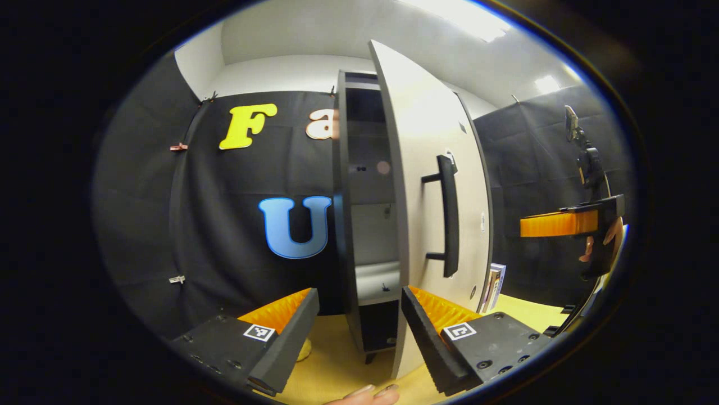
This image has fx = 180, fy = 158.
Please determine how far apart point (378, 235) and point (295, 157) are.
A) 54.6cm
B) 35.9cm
A) 54.6cm

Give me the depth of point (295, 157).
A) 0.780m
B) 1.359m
A) 0.780m

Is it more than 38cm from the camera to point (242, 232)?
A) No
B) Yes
B) Yes

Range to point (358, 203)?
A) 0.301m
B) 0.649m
B) 0.649m

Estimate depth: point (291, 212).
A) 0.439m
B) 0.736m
B) 0.736m

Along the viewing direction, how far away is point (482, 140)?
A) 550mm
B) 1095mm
B) 1095mm

